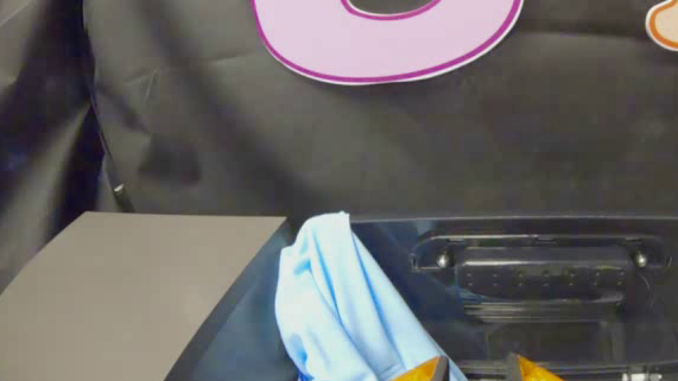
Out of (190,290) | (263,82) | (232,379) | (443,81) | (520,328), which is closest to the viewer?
(232,379)

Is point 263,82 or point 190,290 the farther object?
point 263,82

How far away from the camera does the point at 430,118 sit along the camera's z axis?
0.370 meters

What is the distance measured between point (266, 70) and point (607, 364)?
503 mm

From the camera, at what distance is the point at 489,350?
0.336 metres

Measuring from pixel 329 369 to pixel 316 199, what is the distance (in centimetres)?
24.1

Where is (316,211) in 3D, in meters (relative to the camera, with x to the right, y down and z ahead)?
(-0.028, 0.029, 0.479)

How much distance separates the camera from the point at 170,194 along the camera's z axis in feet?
1.784

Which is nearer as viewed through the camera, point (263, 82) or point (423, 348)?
point (423, 348)

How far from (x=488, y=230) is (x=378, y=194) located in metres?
0.192

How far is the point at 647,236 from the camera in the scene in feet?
0.673

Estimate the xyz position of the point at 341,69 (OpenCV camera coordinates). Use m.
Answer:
(-0.005, -0.136, 0.375)

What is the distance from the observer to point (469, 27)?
304mm

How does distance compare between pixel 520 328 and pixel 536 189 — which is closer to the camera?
pixel 520 328

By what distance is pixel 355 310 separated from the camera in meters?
0.297

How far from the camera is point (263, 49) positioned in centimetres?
39.2

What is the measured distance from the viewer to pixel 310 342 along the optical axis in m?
0.283

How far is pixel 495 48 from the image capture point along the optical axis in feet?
1.007

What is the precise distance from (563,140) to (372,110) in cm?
19.4

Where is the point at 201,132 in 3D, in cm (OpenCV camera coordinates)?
(-18.2, -8.3, 47.4)

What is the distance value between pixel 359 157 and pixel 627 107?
0.924ft

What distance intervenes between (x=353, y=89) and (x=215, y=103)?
0.177 metres

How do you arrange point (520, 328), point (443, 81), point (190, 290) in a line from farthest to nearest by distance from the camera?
point (443, 81), point (520, 328), point (190, 290)
